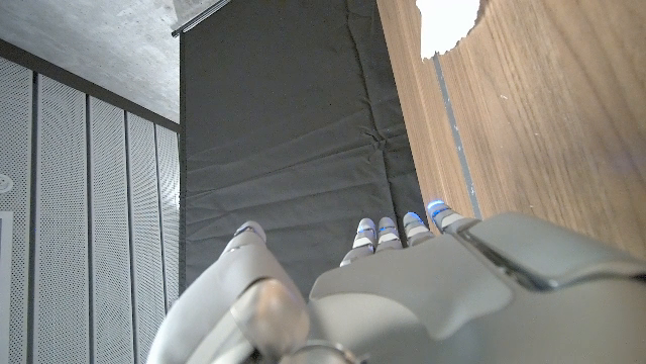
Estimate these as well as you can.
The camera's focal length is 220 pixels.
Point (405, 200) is 25 mm above the table.
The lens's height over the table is 117 mm.
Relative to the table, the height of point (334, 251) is 247 mm.
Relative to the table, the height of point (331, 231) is 245 mm.
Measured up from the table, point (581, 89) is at 0 mm.
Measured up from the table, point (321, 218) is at 271 mm.
